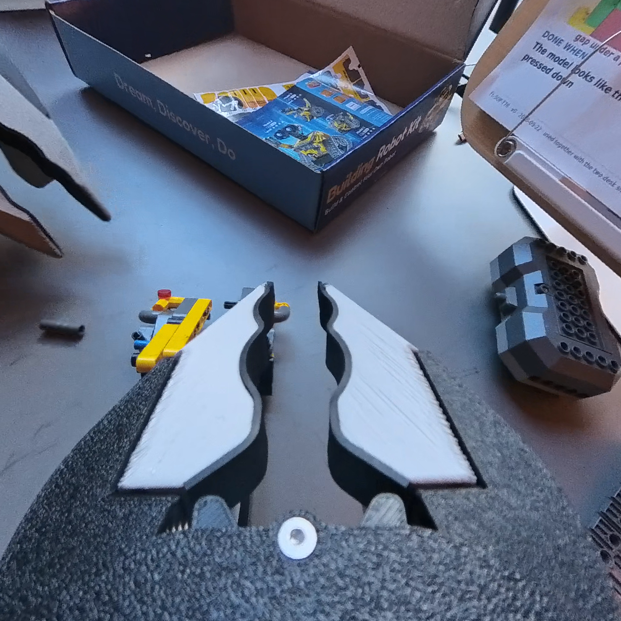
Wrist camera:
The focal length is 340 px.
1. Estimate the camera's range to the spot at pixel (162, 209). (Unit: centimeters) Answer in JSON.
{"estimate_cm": 27.3}
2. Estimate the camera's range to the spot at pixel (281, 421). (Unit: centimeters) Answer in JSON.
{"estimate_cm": 19.2}
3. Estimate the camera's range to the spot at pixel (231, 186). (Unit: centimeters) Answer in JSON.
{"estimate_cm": 29.7}
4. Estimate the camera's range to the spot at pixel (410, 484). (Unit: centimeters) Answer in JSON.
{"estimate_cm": 6.3}
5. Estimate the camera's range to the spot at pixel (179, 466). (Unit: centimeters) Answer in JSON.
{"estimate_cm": 6.4}
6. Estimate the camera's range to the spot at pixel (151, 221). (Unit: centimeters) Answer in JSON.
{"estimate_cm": 26.5}
